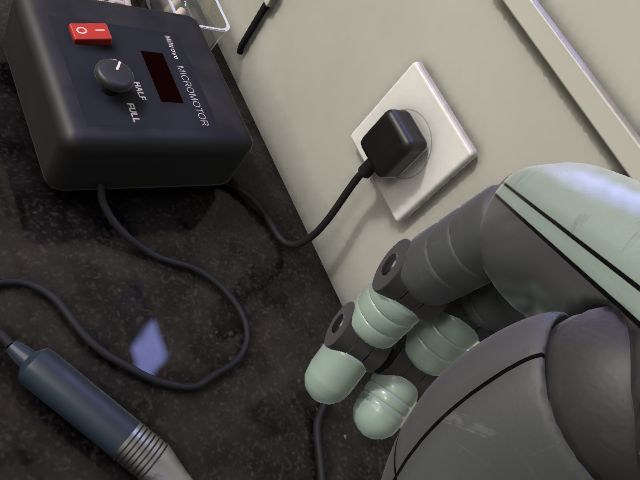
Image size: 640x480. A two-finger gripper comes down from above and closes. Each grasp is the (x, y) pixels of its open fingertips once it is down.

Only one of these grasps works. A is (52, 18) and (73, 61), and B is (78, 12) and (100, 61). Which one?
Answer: B

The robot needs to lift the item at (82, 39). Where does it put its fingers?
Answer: [[81, 17], [95, 56]]

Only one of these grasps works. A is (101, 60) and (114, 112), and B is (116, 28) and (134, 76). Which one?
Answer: A

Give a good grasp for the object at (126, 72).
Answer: [[73, 70], [144, 102]]

